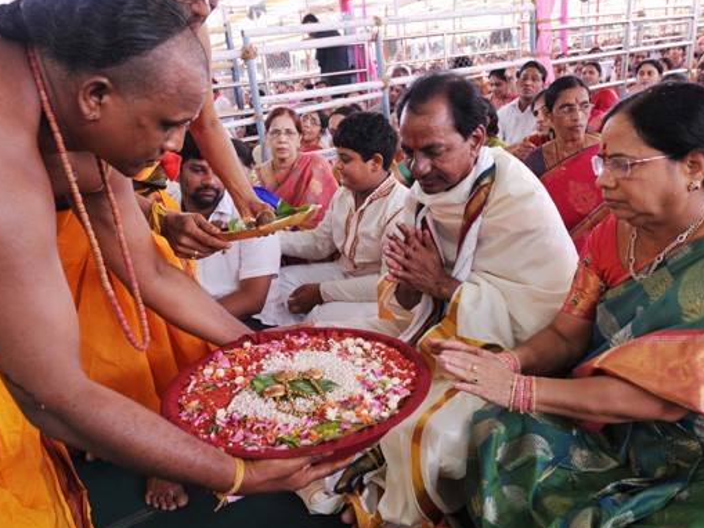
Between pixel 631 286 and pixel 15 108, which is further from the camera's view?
pixel 631 286

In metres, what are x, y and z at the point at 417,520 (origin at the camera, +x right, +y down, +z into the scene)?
(0.21, 0.83, 1.96)

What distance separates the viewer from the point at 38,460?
5.92 feet

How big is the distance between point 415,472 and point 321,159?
3.19 meters

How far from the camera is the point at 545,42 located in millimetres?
7692

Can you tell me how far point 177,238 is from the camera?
7.37 feet

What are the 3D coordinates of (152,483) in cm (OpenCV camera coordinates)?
(-79, 87, 240)

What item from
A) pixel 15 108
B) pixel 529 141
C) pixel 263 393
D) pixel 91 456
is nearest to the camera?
pixel 15 108

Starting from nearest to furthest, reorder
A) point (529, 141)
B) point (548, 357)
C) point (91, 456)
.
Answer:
1. point (548, 357)
2. point (91, 456)
3. point (529, 141)

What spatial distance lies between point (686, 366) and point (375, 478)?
3.62ft

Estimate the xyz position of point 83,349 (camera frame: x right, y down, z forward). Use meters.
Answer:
(-1.07, 0.34, 2.43)

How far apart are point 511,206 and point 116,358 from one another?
1.63 metres

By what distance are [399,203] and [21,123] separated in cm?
223

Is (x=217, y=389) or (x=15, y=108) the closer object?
(x=15, y=108)

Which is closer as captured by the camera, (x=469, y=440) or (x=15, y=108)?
(x=15, y=108)

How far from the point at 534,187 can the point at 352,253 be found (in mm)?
1483

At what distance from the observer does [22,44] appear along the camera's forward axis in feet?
3.98

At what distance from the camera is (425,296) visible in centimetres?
234

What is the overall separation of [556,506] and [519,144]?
3779mm

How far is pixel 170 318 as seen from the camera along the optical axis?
6.60ft

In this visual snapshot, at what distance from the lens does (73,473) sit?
2041 millimetres

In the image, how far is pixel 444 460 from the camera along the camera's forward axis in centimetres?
190

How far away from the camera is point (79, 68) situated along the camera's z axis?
1159 millimetres
